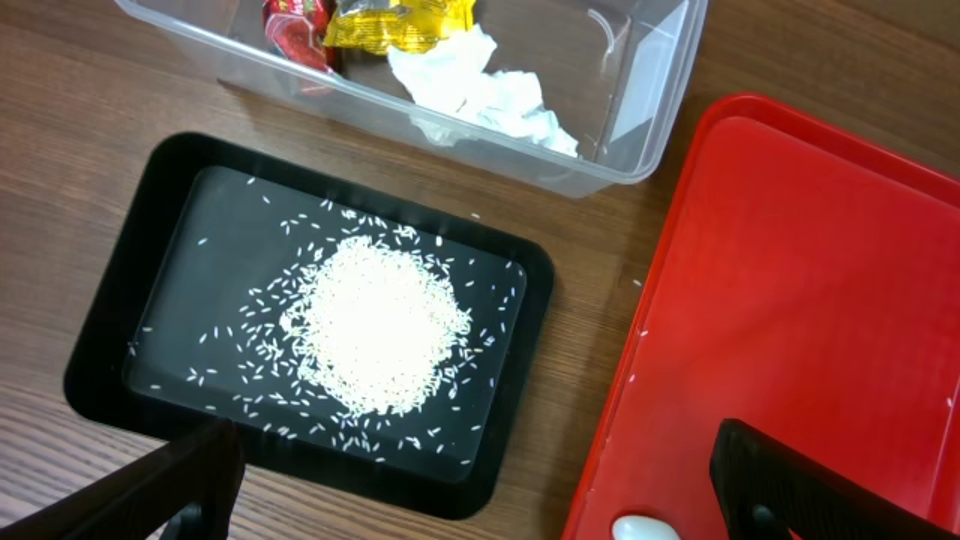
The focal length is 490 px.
the black tray seen at column 104, row 345 forward distance from tips along the gripper's pointing direction = 179 millimeters.
the black tray seen at column 104, row 345 left or right of hand = Left.
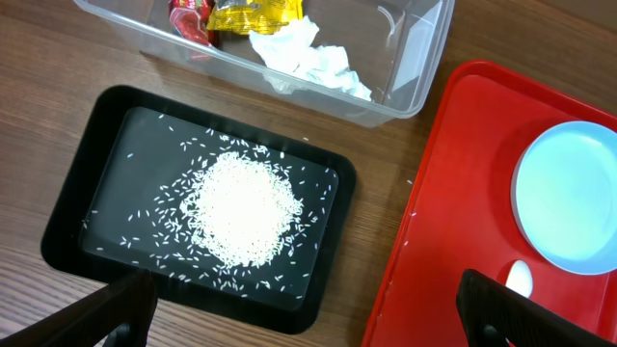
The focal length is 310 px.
the white spoon seen at column 519, row 280 forward distance from tips along the gripper's pointing direction = 206 millimeters.
the light blue plate seen at column 569, row 198 left or right of hand = Right.
